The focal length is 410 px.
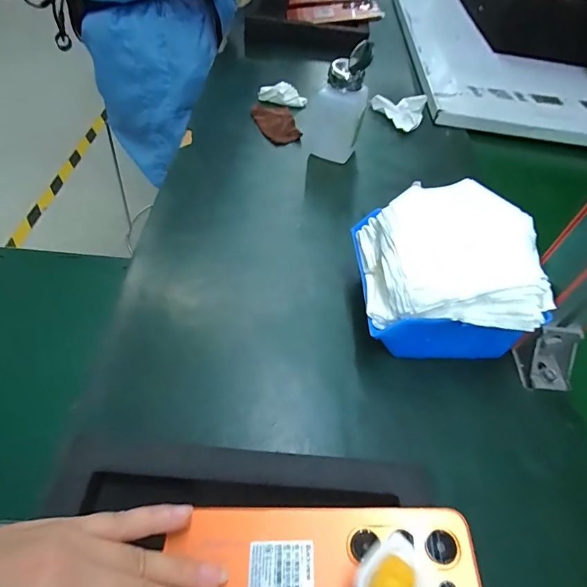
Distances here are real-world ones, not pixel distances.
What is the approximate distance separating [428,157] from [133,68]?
0.668 m

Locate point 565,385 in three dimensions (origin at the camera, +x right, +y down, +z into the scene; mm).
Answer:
(225, 76, 343)

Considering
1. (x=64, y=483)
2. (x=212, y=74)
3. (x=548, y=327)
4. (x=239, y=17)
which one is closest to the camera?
(x=64, y=483)

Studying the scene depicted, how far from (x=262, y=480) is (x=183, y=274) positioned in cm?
21.3

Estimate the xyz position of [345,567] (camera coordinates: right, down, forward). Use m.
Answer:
(0.028, 0.148, 0.222)

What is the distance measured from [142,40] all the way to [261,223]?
688 millimetres

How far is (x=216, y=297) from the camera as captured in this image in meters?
0.387

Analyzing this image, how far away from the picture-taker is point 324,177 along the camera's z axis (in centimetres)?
51.1

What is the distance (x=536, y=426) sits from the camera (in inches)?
12.45

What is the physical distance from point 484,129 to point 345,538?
0.602m

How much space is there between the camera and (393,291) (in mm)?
304

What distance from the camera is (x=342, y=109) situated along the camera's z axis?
478 mm

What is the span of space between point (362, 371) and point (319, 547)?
0.470ft

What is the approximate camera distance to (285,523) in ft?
0.781

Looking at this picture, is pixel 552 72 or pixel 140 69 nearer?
pixel 552 72

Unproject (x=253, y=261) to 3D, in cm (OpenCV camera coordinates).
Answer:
(-4.1, -3.3, 41.9)

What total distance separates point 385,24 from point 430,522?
2.608ft

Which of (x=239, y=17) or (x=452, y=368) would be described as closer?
(x=452, y=368)

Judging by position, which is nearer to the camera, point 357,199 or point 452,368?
point 452,368

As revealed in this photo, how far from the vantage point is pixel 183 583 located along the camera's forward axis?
0.208 meters

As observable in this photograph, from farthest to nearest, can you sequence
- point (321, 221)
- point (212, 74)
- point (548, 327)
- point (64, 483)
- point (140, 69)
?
1. point (140, 69)
2. point (212, 74)
3. point (321, 221)
4. point (548, 327)
5. point (64, 483)

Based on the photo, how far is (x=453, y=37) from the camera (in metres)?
0.807

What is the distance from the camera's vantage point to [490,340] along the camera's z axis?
33.4 centimetres
